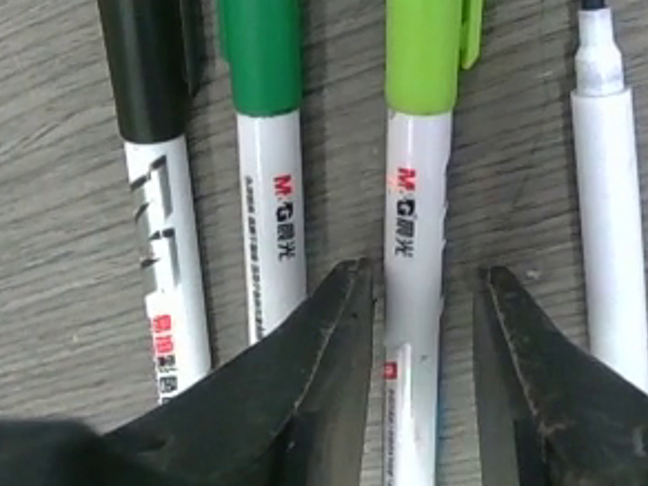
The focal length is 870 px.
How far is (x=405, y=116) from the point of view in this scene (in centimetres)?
13.1

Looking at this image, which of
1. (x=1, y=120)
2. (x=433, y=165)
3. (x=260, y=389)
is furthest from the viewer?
(x=1, y=120)

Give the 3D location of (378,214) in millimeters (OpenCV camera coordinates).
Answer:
(10, -5, 150)

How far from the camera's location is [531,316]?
0.11 meters

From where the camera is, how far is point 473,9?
126mm

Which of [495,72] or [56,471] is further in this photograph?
[495,72]

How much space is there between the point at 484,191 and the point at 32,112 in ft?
0.27

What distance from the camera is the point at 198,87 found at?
0.15 meters

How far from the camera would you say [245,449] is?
0.07 meters

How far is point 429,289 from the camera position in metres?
0.14

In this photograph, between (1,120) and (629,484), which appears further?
(1,120)

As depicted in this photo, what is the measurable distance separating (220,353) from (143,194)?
38 millimetres

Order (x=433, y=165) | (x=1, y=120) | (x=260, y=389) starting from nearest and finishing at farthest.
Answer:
(x=260, y=389), (x=433, y=165), (x=1, y=120)

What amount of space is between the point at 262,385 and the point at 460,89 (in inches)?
2.50

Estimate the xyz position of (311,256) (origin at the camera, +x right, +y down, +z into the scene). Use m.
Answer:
(-0.002, 0.002, 0.157)

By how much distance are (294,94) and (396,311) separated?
3.9 centimetres

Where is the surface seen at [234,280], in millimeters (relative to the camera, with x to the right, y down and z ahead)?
(-16, 7, 164)

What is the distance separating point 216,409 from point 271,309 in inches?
2.58

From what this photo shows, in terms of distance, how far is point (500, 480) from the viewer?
0.10 m

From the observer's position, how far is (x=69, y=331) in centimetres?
18.2

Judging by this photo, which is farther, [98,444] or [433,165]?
[433,165]

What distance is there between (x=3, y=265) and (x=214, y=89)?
0.201ft

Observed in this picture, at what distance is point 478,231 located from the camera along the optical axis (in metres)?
0.14
